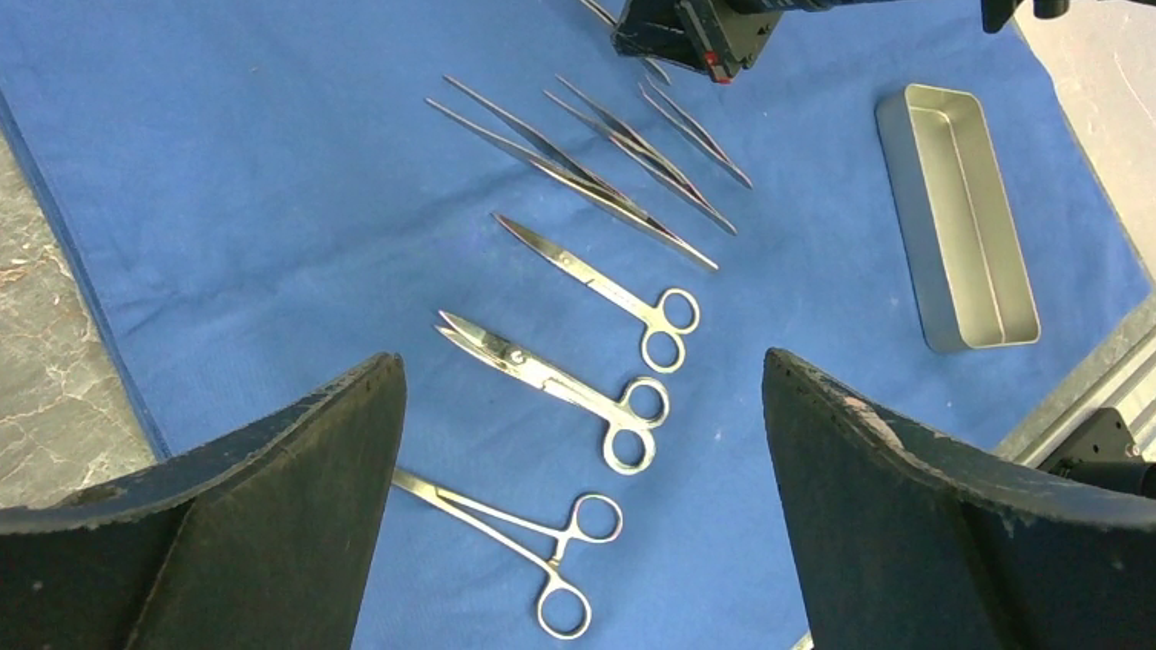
**How long is the steel tray, as best you can tell?**
About 0.204m.

**Depth to the steel tray, please.**
About 0.513m.

